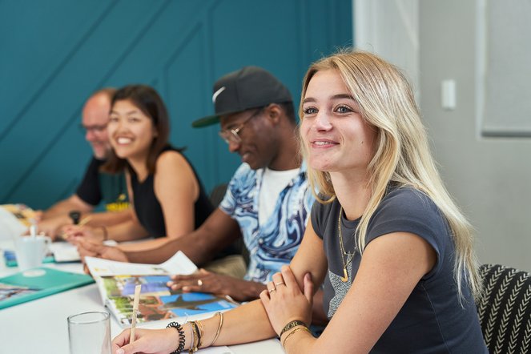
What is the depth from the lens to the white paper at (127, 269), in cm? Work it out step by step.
Edges: (88, 269), (193, 262)
Physical size across the view ≈ 31.2 cm
Size in pixels = √((193 - 88)² + (269 - 262)²) = 105 px
Focal length ≈ 620 px
Distance = focal length × physical size / size in pixels = 620 × 31.2 / 105 = 184.2 cm
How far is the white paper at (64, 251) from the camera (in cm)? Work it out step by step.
Edges: (51, 252), (78, 252)
Physical size across the view ≈ 9.9 cm
Size in pixels = 78 - 51 = 27 px
Distance = focal length × physical size / size in pixels = 620 × 9.9 / 27 = 227.3 cm
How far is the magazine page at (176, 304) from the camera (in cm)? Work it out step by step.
Edges: (107, 308), (236, 302)
Physical size across the view ≈ 32.1 cm
Size in pixels = √((236 - 107)² + (308 - 302)²) = 129 px
Distance = focal length × physical size / size in pixels = 620 × 32.1 / 129 = 154.3 cm
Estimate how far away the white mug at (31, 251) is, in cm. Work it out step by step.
Edges: (28, 235), (28, 270)
Physical size across the view ≈ 11.4 cm
Size in pixels = 270 - 235 = 35 px
Distance = focal length × physical size / size in pixels = 620 × 11.4 / 35 = 201.9 cm
